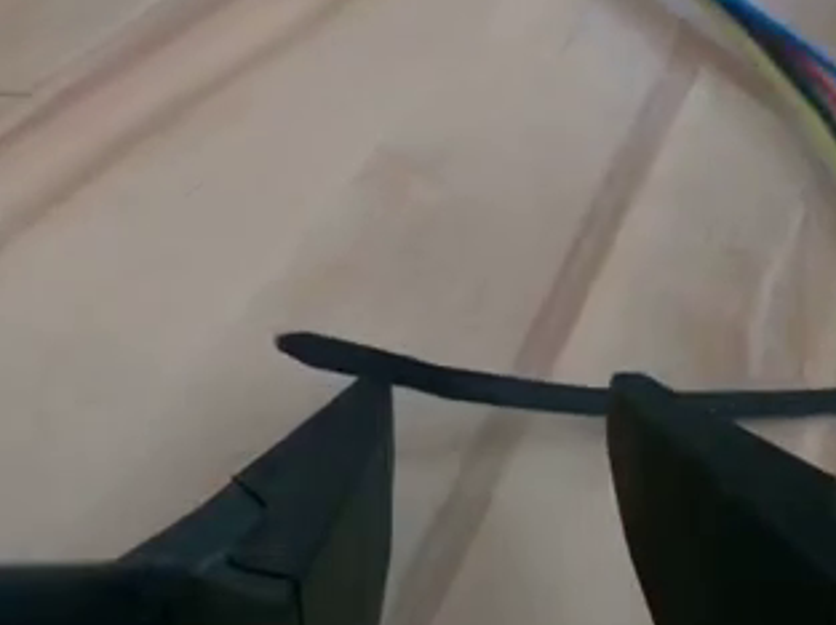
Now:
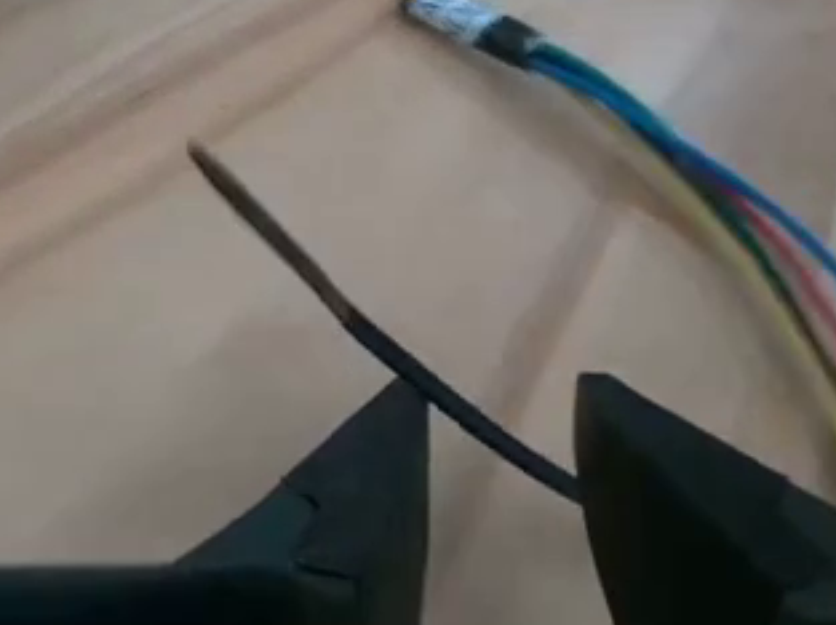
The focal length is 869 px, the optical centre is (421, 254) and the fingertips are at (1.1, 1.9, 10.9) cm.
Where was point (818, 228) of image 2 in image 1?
out of view
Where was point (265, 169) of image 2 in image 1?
[380, 29]
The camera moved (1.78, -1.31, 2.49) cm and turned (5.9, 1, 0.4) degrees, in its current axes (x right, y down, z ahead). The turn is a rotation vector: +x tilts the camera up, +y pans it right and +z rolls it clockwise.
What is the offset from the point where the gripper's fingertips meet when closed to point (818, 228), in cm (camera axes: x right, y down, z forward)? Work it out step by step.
In image 1: out of view, so can't triangulate
Estimated depth ~ 19.6 cm
Right of the camera = (x - centre x) * depth / focal length = (818 - 421) * 19.6 / 869 = 9.0 cm
Down from the camera = (y - centre y) * depth / focal length = (228 - 254) * 19.6 / 869 = -0.6 cm
Offset = (right, down, depth) - fingertips = (9.0, -0.6, 19.6) - (1.1, 1.9, 10.9) = (7.9, -2.5, 8.7) cm
Would the fingertips close on that exact spot? no
